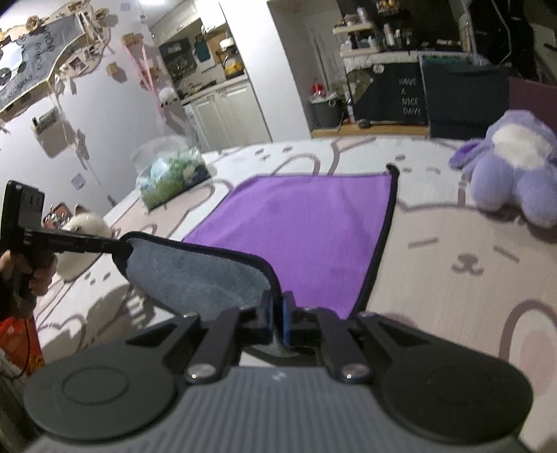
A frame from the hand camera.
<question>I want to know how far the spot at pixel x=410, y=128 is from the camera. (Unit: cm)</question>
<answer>170.0 cm</answer>
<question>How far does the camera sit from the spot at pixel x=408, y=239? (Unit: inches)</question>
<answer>10.4 in</answer>
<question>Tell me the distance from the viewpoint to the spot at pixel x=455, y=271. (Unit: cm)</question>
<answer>21.2 cm</answer>
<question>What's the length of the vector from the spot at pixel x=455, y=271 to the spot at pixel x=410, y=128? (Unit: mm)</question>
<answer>1919 mm</answer>
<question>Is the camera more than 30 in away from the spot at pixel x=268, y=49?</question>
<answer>yep</answer>
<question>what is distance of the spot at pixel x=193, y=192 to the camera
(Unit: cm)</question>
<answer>56.0 cm</answer>
